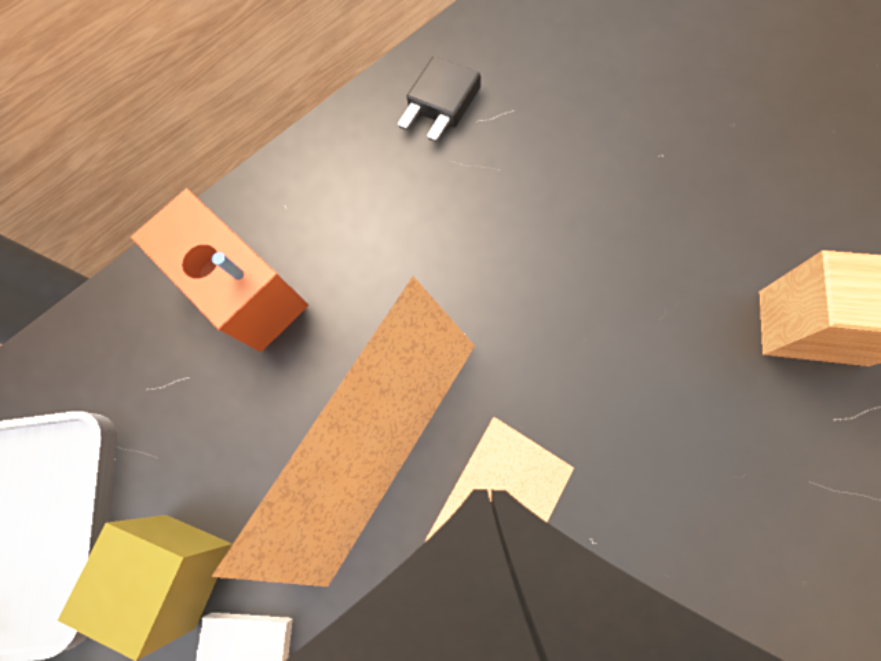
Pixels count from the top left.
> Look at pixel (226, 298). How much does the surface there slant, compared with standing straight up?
Approximately 90°.
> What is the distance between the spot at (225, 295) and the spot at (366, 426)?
Approximately 98 mm.
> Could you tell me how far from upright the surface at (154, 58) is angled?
Approximately 0°.
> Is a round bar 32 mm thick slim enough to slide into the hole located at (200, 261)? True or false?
False.
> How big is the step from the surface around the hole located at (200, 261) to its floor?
Approximately 16 mm.
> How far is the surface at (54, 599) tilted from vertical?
Approximately 90°.
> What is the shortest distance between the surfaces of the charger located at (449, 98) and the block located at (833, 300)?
Approximately 206 mm.
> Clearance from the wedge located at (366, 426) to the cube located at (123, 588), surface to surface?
Approximately 26 mm.
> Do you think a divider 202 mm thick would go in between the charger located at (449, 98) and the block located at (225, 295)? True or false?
False.
